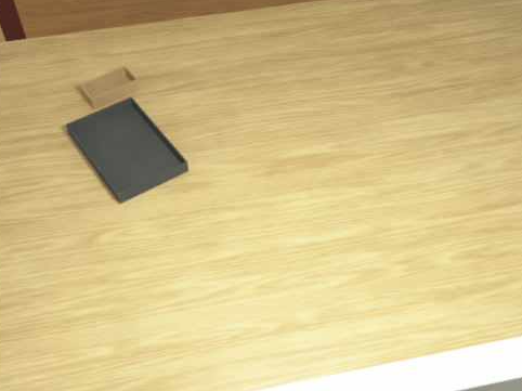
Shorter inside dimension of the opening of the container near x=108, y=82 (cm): 3.5
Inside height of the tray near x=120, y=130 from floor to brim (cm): 1.6
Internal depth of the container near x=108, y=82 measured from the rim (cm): 1.7
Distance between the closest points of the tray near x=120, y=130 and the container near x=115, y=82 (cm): 2.6
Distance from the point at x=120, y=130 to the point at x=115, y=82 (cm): 10.7
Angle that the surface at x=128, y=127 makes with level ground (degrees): 0
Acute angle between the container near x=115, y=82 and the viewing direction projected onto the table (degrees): 52
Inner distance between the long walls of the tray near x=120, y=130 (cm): 10.1
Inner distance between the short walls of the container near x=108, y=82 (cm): 7.3
